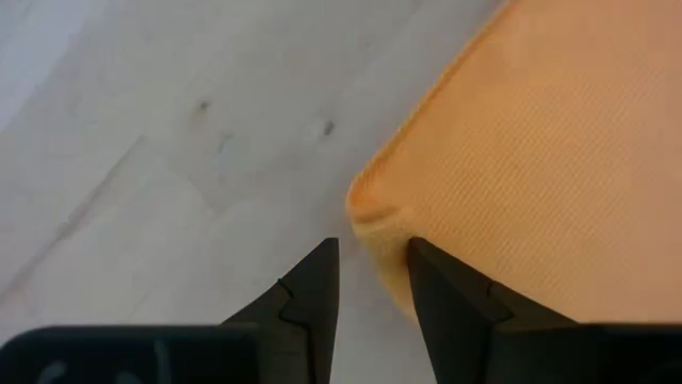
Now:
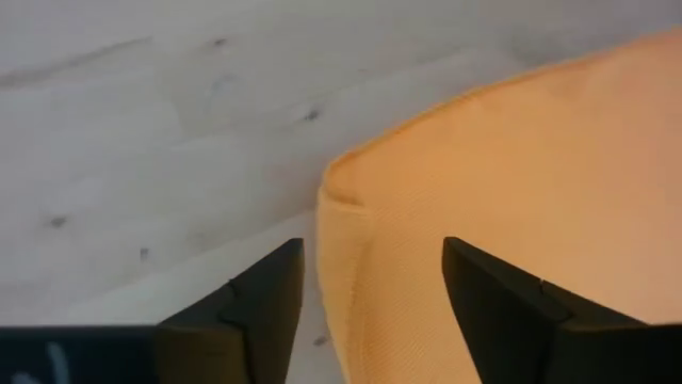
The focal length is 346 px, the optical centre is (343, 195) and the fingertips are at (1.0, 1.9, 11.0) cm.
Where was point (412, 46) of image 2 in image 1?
out of view
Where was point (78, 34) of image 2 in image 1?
[86, 167]
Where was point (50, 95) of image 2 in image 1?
[91, 233]
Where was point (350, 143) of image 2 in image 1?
[376, 145]
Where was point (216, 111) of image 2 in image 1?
[231, 176]
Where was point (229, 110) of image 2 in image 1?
[242, 169]
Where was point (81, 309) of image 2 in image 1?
out of view
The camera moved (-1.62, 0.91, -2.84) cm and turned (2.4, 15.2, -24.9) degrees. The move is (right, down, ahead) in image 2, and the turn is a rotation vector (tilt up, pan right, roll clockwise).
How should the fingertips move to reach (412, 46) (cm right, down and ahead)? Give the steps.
In image 1: out of view, so can't triangulate
Depth by eye: about 16.9 cm
Right of the camera = (x - centre x) * depth / focal length = (412 - 343) * 16.9 / 346 = 3.4 cm
Down from the camera = (y - centre y) * depth / focal length = (46 - 195) * 16.9 / 346 = -7.3 cm
From the fingertips = (right, down, depth) - fingertips = (3.4, -7.3, 16.9) - (1.0, 1.9, 11.0) = (2.4, -9.2, 5.9) cm
Between the fingers? no
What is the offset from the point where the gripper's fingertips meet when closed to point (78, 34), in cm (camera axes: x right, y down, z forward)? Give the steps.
In image 1: (86, 167)
Lens distortion: small
With the camera's turn undone = (86, 167) rotated by (-2.4, -15.2, 24.9) degrees = (-41, 19)
Shift in x = -41 - 78 = -119 px
Pixels from centre = -41 - 343 = -384 px
Depth = (focal length * move right - pixels from centre * move ahead) / shift = (346 * (-1.62) - (-384) * (-2.84)) / (-119) = (-560.52 - 1090.56) / (-119) = -1651.08 / (-119) = 13.9 cm
Right of the camera: about -10.8 cm
Down from the camera: about -6.6 cm
From the fingertips = (right, down, depth) - fingertips = (-10.8, -6.6, 13.9) - (1.0, 1.9, 11.0) = (-11.8, -8.5, 2.9) cm
Between the fingers? no
